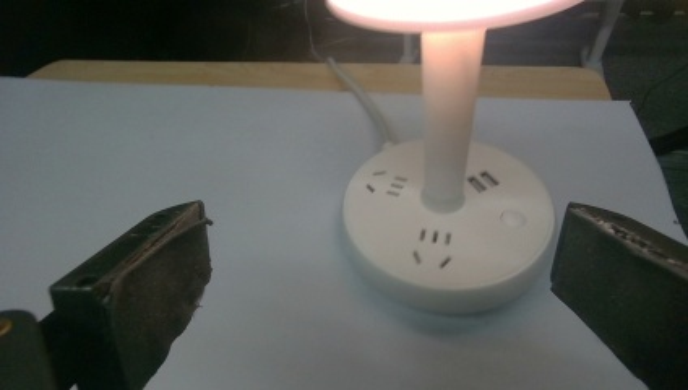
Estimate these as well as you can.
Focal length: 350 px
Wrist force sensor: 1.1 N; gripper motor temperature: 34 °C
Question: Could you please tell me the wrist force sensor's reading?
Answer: It reads 1.1 N.

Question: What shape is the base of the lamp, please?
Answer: Round, like a disc.

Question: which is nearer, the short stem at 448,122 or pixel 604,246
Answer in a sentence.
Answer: Looking at the short stem at 448,122 and pixel 604,246, the camera sits closer to pixel 604,246.

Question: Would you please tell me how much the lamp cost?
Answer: Sorry, I can't tell its price from a photo.

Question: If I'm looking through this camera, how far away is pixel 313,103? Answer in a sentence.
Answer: Along the camera's viewing axis, pixel 313,103 is 34.9 centimetres out.

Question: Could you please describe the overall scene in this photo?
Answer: A lit white lamp with power outlets and USB ports built into its round base stands on a table covered with a white sheet. Two dark, worn gripper jaws reach in from the left and right edges. The background beyond the table is dark.

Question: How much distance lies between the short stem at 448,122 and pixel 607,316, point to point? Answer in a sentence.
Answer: Between the short stem at 448,122 and pixel 607,316, the distance is 10.0 centimetres.

